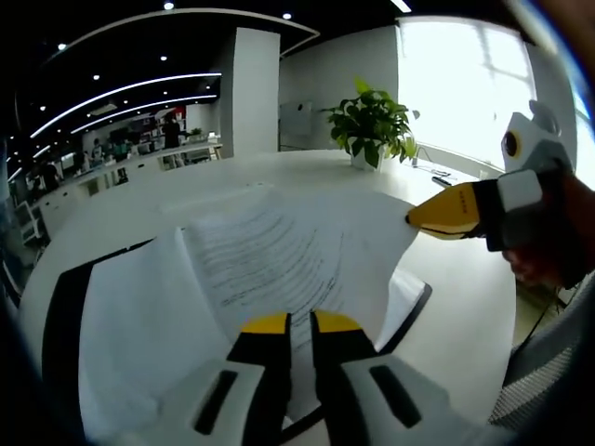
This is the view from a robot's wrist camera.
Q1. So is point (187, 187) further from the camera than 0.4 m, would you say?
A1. Yes.

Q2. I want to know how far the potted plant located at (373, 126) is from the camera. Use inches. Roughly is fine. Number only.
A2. 24

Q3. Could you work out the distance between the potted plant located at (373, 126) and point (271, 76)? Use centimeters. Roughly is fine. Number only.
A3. 260

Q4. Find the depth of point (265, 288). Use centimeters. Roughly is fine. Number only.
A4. 18

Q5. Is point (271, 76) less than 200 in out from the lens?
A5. Yes.

